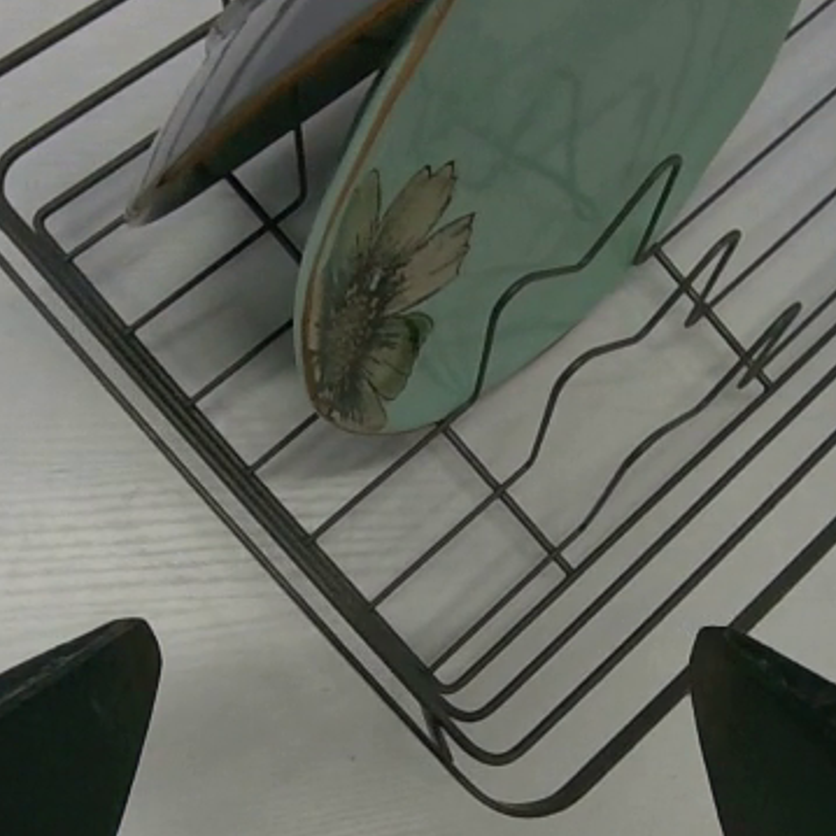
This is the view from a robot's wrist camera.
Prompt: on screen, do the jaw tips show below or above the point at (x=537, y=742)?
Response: above

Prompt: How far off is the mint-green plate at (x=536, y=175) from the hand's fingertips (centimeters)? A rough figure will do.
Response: 16 cm

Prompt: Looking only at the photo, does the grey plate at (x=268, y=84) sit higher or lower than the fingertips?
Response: higher

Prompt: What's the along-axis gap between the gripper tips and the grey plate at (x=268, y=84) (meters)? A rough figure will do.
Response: 0.10 m

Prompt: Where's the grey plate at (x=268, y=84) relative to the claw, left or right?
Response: left

